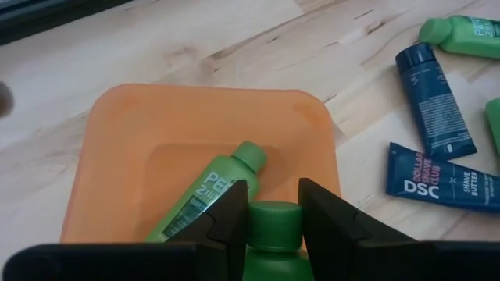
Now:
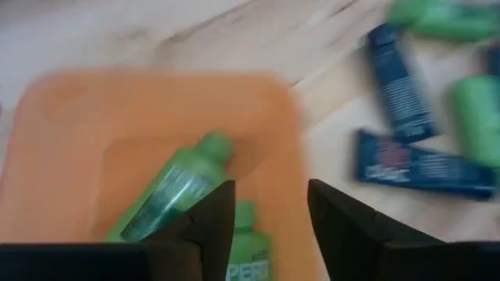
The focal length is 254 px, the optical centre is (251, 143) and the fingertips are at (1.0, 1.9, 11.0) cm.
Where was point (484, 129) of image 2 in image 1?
out of view
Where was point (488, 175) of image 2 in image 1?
out of view
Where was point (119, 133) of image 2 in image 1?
[163, 140]
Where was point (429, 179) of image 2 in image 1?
[459, 196]
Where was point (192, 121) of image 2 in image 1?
[230, 131]
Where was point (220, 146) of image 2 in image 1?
[254, 155]
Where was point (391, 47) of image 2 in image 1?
[426, 65]
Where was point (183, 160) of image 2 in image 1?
[220, 166]
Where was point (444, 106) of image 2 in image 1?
[480, 125]
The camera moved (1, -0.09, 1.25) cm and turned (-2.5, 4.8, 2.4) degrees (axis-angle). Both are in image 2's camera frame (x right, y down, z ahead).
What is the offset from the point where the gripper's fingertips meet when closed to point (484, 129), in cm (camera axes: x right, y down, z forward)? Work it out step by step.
Match in image 1: out of view, so can't triangulate
Depth by eye ≈ 20.1 cm
Right of the camera ≈ 18.7 cm
Down from the camera ≈ -1.1 cm
From the fingertips = (right, down, depth) - fingertips = (18.7, -1.1, 20.1) - (1.0, 1.9, 11.0) = (17.7, -3.0, 9.1) cm
If I closed now, would that point be between the fingertips? no
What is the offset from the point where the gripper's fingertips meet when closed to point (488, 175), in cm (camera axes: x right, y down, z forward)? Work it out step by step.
Match in image 1: out of view, so can't triangulate
Depth by eye ≈ 18.7 cm
Right of the camera ≈ 17.7 cm
Down from the camera ≈ 2.4 cm
From the fingertips = (right, down, depth) - fingertips = (17.7, 2.4, 18.7) - (1.0, 1.9, 11.0) = (16.7, 0.5, 7.7) cm
If I closed now, would that point be between the fingertips? no
